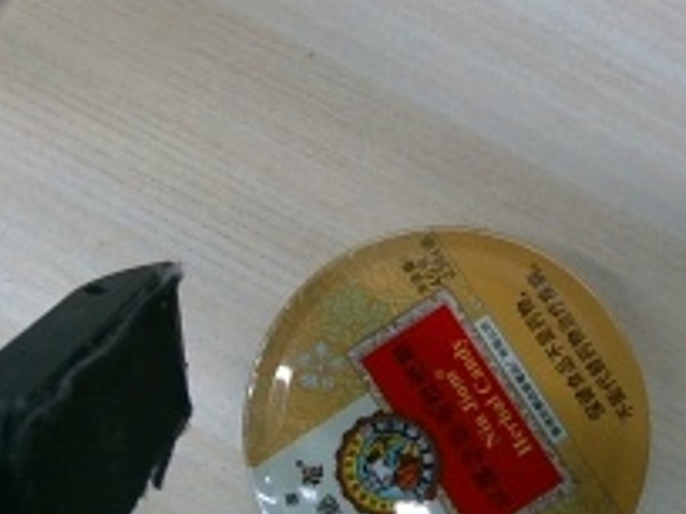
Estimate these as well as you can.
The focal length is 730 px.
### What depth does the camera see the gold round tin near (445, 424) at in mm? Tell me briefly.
The gold round tin near (445, 424) sits about 126 mm away.

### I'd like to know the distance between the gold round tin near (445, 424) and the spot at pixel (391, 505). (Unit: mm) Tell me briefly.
I'd say 17 mm.

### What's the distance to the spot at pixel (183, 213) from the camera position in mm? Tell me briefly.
Around 160 mm.

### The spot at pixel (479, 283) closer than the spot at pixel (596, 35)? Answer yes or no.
Yes

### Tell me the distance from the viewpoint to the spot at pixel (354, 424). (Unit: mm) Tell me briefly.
Depth: 129 mm.

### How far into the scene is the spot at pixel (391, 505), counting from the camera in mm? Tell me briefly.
It's roughly 127 mm from the lens.

